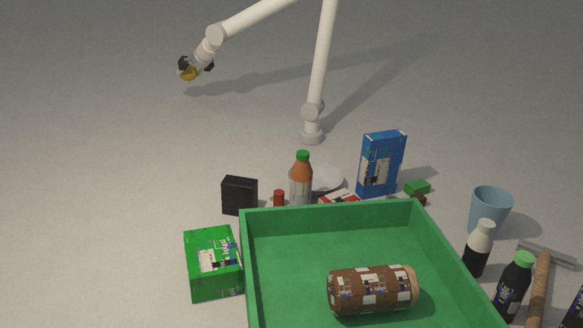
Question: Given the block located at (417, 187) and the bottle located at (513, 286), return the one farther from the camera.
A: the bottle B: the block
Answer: B

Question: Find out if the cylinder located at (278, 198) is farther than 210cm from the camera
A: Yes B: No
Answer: B

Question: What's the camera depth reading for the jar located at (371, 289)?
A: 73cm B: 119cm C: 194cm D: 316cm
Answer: A

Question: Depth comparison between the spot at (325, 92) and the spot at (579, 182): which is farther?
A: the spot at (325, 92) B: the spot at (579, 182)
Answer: A

